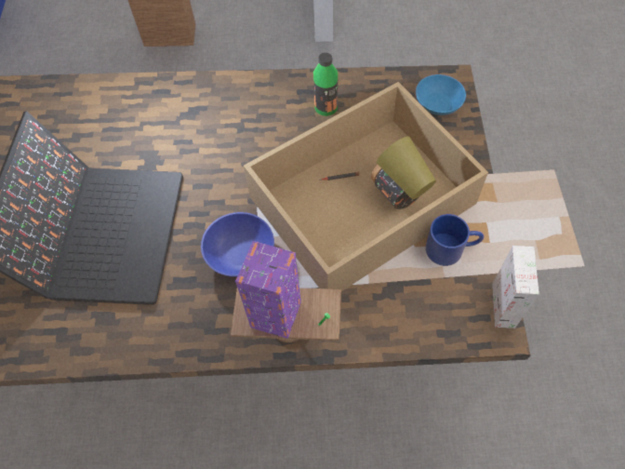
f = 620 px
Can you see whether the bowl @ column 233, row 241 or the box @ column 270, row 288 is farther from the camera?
the bowl
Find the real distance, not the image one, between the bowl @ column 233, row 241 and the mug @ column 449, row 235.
about 46 cm
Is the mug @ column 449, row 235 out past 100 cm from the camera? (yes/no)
yes
